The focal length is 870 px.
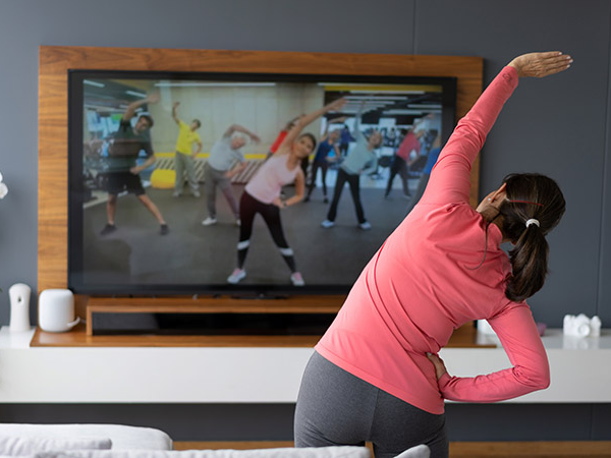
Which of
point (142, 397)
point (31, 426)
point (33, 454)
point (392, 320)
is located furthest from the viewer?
point (142, 397)

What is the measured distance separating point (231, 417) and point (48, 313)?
99 cm

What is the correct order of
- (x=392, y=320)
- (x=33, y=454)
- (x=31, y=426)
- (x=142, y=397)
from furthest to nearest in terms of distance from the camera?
(x=142, y=397), (x=31, y=426), (x=392, y=320), (x=33, y=454)

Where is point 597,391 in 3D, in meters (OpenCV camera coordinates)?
(1.31, 0.73, 3.92)

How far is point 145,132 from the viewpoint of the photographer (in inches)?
151

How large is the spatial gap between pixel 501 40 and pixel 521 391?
2350 mm

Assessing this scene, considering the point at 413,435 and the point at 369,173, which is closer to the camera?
the point at 413,435

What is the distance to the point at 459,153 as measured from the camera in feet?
7.20

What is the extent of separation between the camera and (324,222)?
399 centimetres

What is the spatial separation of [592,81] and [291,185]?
1525 millimetres

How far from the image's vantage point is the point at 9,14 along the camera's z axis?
12.5 ft

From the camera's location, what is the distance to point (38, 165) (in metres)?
3.85

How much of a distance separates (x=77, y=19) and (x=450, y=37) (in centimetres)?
170

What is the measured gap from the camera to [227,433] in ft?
13.4

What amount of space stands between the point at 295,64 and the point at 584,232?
5.27 feet

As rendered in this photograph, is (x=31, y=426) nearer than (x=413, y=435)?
No

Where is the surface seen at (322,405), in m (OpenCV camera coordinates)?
(0.04, 0.43, 2.09)

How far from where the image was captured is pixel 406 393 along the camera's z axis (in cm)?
207

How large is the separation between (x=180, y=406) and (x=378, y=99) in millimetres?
1692

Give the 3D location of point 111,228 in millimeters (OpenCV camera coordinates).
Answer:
(-871, -2, 3867)

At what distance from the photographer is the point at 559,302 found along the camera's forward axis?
4.22 meters

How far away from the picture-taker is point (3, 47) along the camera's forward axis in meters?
3.80
